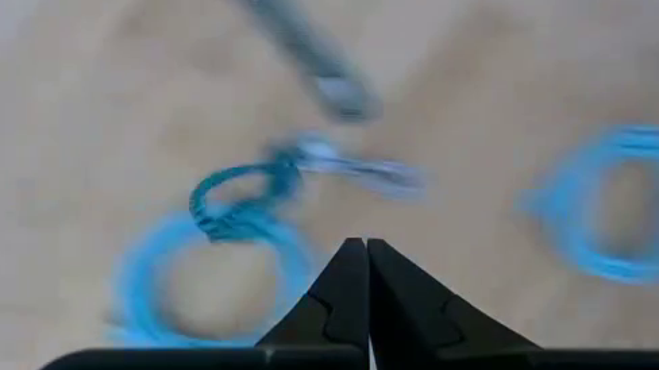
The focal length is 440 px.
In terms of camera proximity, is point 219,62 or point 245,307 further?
point 245,307

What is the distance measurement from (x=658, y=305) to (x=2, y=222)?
562 mm

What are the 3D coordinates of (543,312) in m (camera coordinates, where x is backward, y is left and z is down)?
(-0.395, -0.192, 0.114)

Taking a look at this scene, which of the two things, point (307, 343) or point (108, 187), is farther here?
point (108, 187)

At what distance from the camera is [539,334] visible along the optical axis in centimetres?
39.9

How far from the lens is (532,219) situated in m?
0.37

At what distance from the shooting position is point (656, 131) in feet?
1.23

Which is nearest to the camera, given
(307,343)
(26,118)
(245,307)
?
(307,343)

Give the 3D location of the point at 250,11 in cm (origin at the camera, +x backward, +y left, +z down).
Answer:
(-30.5, 5.6, -12.3)

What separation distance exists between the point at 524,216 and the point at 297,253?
194 mm

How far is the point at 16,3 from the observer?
28.1 centimetres

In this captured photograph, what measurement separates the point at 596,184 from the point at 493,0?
0.589 feet

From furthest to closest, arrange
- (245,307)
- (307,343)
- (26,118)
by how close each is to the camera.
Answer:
(245,307) > (26,118) > (307,343)

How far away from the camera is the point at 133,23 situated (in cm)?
29.5

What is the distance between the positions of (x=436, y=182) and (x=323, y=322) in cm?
30.2

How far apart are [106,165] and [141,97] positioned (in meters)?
0.06

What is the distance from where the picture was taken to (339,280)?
8.1cm

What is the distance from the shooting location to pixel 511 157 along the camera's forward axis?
14.11 inches

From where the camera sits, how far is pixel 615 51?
0.35 m

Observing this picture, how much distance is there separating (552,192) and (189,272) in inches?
12.02

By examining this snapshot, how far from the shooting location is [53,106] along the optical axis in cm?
29.8

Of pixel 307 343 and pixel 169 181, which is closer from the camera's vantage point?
pixel 307 343

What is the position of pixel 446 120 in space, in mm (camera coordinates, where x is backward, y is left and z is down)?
(-344, -91, -50)
